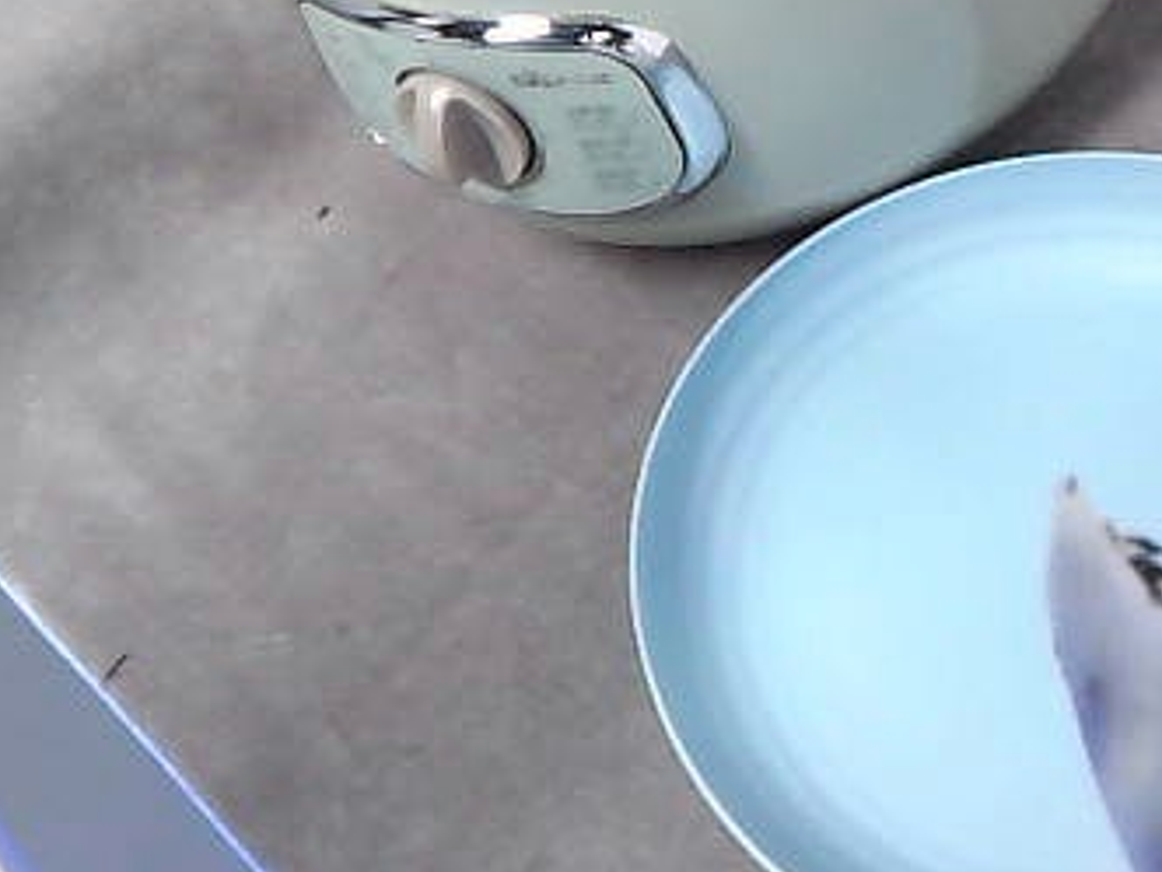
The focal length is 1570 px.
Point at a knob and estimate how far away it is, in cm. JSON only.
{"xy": [463, 131], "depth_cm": 39.9}
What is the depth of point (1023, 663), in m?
0.358
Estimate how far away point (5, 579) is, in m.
0.484
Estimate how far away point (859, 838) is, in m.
0.348
